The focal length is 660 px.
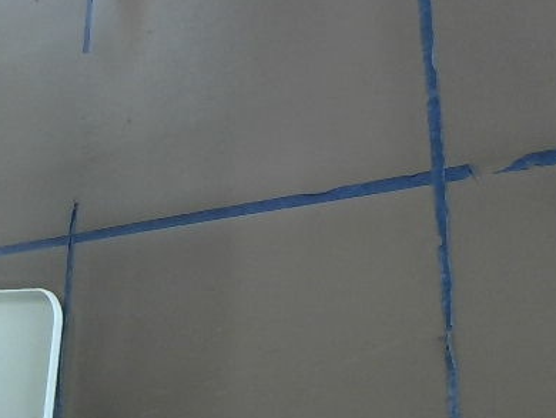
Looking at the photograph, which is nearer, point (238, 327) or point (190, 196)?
point (238, 327)

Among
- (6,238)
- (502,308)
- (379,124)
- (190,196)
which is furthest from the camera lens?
(6,238)

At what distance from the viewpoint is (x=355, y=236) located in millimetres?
487

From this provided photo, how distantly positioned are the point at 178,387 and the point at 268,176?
19.3cm

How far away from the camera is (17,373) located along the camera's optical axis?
0.697 metres

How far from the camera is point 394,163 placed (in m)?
0.477

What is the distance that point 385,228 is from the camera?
473mm

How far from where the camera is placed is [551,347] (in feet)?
1.293

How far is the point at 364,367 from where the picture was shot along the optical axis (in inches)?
18.35

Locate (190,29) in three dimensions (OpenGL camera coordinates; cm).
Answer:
(-8.5, 17.4, -63.5)

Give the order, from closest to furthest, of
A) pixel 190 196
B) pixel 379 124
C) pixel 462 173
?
pixel 462 173
pixel 379 124
pixel 190 196

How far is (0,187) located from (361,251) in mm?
492

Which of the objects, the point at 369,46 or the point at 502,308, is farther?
the point at 369,46

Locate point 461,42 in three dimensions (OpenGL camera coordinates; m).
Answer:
(0.131, 0.119, -0.460)

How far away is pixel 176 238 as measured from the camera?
598 mm

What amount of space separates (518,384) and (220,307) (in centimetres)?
24.7

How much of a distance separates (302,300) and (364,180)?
0.336 ft

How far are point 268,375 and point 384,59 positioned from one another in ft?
0.847

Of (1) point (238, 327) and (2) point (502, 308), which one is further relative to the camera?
(1) point (238, 327)

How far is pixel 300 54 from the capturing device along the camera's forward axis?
54.8 cm

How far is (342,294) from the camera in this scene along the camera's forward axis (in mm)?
486

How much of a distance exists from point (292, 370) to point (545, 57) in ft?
0.936

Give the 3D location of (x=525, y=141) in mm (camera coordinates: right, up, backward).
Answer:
(161, 44, -422)
